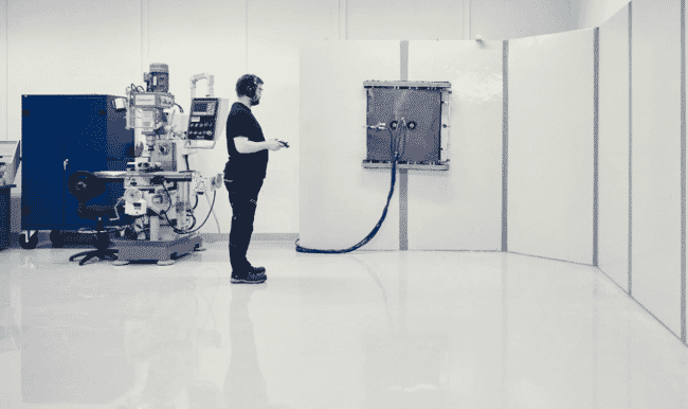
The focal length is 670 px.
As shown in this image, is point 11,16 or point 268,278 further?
point 11,16

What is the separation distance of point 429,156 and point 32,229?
4230 millimetres

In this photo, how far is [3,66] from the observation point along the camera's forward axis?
774 cm

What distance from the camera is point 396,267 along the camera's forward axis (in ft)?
19.3

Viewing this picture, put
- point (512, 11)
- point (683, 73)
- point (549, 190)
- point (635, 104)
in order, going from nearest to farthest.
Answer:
point (683, 73)
point (635, 104)
point (549, 190)
point (512, 11)

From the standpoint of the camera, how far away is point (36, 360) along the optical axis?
320 centimetres

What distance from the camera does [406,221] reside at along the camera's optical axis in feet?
22.5

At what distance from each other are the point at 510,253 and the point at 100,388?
15.7 ft

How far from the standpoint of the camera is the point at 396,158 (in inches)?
264

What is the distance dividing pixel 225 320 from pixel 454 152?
3.57 m

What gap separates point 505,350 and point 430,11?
5179 millimetres

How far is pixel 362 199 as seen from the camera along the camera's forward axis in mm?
6836

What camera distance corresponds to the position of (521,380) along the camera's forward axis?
9.57ft

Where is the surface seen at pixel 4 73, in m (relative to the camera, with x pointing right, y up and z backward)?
(-3.90, 1.50, -7.75)

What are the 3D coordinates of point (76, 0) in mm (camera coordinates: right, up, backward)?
(-3051, 2326, -7695)

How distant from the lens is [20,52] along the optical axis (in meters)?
7.73

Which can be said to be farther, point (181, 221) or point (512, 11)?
point (512, 11)

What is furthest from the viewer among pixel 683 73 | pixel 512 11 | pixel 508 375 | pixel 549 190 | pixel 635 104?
pixel 512 11

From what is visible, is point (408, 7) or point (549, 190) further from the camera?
point (408, 7)

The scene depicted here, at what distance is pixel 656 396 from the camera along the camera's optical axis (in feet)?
8.87

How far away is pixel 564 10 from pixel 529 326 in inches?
196

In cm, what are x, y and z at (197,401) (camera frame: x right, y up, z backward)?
(-58, -78, -267)

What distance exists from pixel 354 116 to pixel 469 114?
1.16 meters
